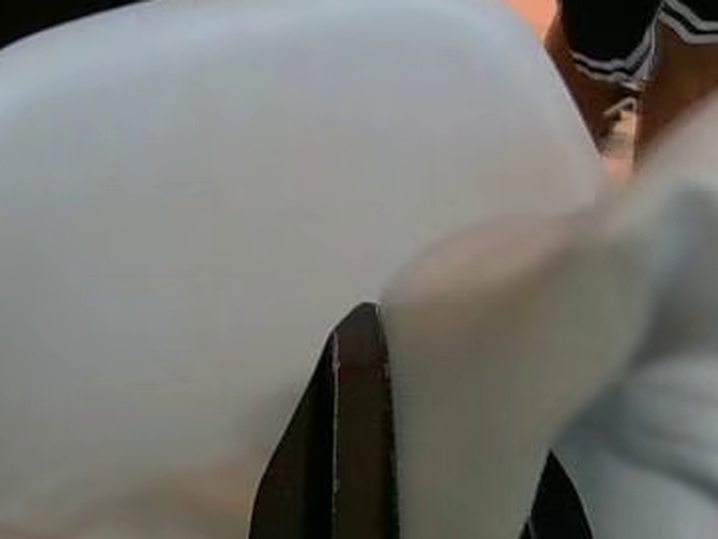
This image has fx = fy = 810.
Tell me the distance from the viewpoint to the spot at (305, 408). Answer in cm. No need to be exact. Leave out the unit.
8
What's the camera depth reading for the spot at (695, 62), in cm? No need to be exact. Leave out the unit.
91
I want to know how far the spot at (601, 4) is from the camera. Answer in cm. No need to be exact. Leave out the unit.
90
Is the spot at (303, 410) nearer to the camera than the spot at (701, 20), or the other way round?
spot at (303, 410)
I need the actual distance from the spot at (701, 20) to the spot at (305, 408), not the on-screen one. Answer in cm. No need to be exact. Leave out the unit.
91
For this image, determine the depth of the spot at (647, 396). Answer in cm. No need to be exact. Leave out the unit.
9
